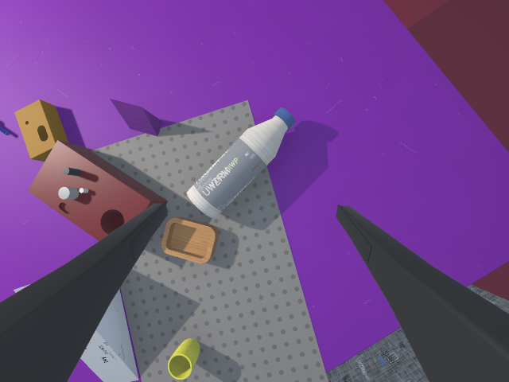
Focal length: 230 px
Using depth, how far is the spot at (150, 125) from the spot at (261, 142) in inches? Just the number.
7

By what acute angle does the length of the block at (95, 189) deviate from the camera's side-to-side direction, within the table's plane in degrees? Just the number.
32

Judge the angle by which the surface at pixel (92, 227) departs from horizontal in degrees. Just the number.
0

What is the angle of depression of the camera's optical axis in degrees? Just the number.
83

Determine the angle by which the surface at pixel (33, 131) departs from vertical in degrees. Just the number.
90

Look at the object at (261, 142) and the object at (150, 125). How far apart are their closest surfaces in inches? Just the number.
4

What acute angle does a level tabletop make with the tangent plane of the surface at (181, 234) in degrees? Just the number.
0

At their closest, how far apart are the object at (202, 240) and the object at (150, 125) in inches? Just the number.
5

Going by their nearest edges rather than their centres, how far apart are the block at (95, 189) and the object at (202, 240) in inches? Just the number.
1

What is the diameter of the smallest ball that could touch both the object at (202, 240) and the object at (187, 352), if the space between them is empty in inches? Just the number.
5

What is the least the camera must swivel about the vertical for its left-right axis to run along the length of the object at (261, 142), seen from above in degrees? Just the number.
45

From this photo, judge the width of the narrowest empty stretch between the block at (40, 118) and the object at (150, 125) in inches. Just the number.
4

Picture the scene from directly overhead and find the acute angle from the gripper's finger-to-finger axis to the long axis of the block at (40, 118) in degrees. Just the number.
66

